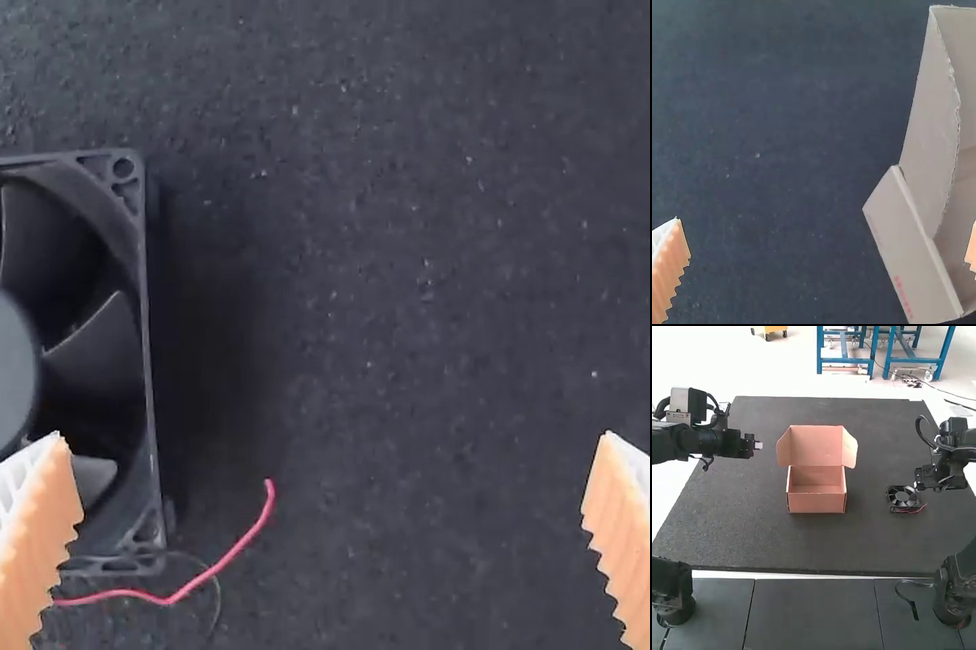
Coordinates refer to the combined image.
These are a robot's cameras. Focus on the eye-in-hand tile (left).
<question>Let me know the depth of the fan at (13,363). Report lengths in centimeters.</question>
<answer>14.9 centimeters</answer>
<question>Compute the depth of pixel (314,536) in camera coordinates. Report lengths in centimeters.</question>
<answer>18.6 centimeters</answer>
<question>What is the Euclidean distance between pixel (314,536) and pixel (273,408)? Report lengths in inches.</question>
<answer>1.4 inches</answer>
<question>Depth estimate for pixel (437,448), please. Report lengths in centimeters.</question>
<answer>19.0 centimeters</answer>
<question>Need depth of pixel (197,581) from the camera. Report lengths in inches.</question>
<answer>7.1 inches</answer>
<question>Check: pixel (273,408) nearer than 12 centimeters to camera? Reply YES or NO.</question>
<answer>NO</answer>
